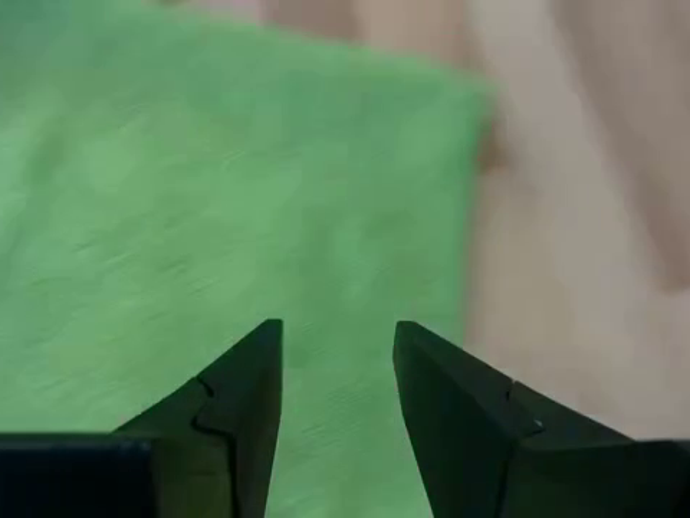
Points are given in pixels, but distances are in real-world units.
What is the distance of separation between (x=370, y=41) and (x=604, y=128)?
96 millimetres

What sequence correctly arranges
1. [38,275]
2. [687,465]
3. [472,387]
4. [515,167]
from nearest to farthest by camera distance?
[687,465] → [472,387] → [38,275] → [515,167]

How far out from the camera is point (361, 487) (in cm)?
13.3

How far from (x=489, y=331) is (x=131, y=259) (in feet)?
0.39

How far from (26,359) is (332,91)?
135 mm

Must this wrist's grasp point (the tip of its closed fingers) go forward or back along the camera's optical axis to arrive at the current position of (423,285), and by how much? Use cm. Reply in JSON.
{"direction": "forward", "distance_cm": 4.4}

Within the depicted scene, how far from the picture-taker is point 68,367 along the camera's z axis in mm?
132

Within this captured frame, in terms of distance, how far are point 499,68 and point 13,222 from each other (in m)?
0.18

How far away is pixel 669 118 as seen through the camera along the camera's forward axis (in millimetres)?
191

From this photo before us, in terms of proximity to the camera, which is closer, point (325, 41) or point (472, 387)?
point (472, 387)

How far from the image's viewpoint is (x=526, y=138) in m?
0.18

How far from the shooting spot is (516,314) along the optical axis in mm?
158

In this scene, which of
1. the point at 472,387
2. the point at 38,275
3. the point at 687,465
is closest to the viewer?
the point at 687,465

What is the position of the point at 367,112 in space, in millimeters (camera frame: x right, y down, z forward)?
(8, -53, 171)

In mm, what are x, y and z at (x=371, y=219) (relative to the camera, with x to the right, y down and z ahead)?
(9, -13, 160)

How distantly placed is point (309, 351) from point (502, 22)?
0.508ft

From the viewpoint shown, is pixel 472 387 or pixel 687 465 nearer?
pixel 687 465

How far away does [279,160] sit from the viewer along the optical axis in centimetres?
16.3

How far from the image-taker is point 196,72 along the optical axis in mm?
167

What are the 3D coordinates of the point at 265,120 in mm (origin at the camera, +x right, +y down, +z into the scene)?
(-29, -50, 167)

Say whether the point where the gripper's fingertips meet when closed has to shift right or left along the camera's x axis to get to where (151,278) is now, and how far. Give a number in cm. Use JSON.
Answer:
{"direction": "left", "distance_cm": 6.3}

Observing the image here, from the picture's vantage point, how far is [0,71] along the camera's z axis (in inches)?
6.21

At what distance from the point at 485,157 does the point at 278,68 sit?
0.272 feet

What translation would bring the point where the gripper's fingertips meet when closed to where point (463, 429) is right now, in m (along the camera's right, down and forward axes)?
(0.018, 0.006, -0.036)

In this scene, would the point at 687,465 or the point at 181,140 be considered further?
the point at 181,140

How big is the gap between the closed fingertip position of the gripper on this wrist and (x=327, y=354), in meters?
0.03

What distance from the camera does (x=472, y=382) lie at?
0.08 m
